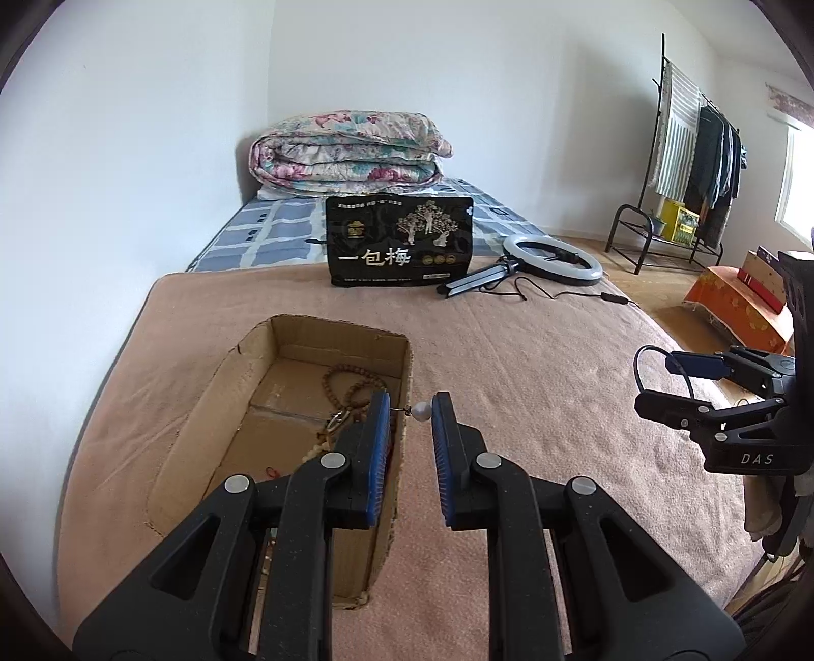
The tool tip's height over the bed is 15.8 centimetres.
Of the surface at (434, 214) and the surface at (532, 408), the surface at (434, 214) is higher.
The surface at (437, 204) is 13.8 centimetres above the bed.
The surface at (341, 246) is 7.0 centimetres above the bed.
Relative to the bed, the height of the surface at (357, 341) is 4.3 centimetres.
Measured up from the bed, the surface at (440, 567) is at 0.0 centimetres.
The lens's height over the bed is 26.2 centimetres.
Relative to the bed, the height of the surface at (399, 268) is 3.1 centimetres.
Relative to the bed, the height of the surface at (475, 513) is 18.7 centimetres.
